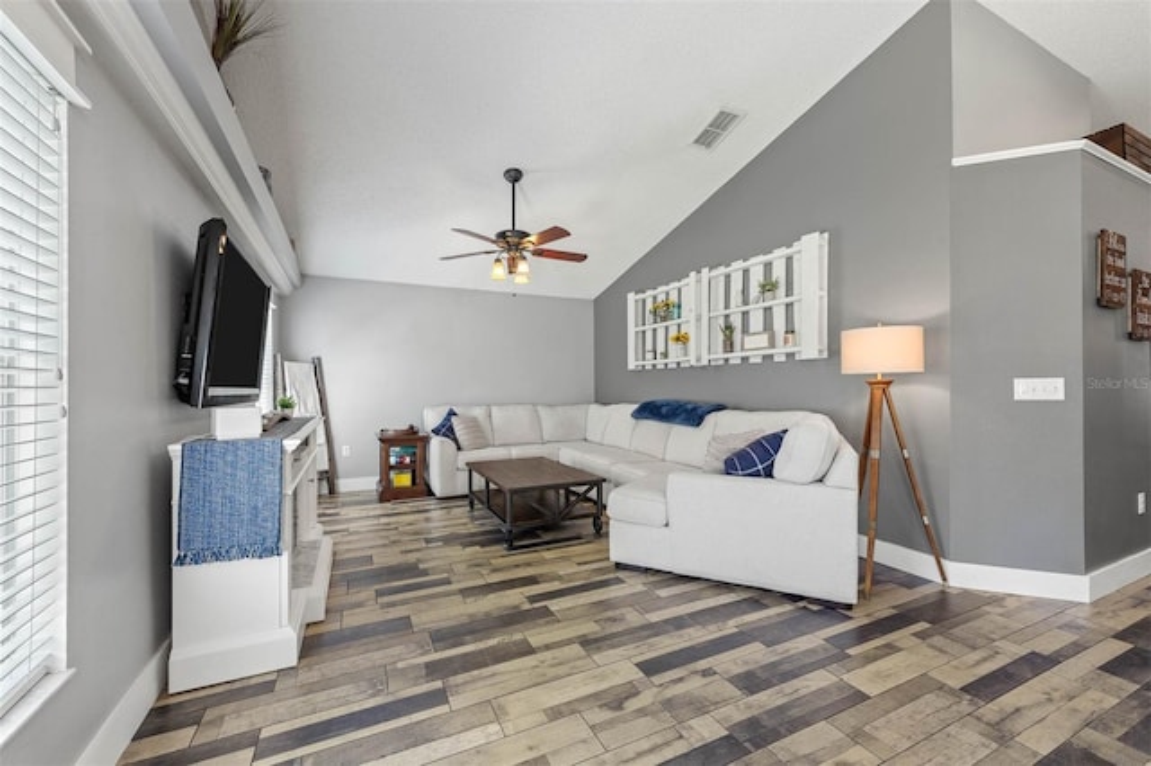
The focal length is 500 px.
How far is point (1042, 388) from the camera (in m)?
2.688
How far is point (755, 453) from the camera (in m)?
2.789
